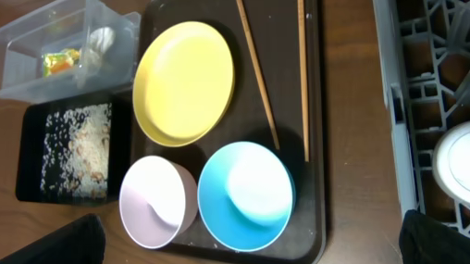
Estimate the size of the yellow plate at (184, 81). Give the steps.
True size ≈ 18.2 cm
Opposite edges: (155, 140), (211, 28)
Apparent size = √((211 - 155)² + (140 - 28)²) = 125 px
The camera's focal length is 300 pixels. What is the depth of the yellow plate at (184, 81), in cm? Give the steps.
Distance = focal length · true size / apparent size = 300 · 18.2 / 125 = 43.7 cm
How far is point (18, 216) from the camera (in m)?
0.62
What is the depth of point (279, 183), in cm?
35.5
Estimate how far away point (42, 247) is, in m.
0.07
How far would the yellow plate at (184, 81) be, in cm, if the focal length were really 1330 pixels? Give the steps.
Distance = focal length · true size / apparent size = 1330 · 18.2 / 125 = 193.6 cm
